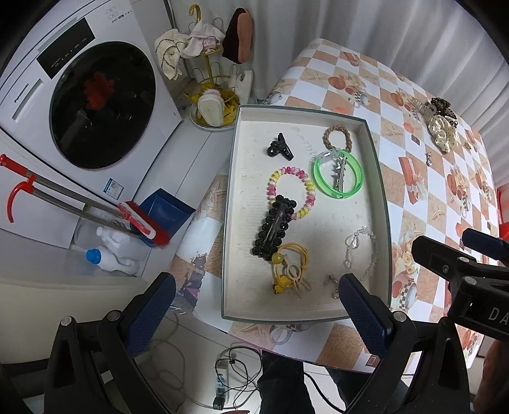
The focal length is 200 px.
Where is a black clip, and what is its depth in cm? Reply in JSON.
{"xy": [280, 146], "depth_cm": 26.1}
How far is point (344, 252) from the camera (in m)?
0.24
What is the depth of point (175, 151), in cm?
93.8
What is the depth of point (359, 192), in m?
0.26
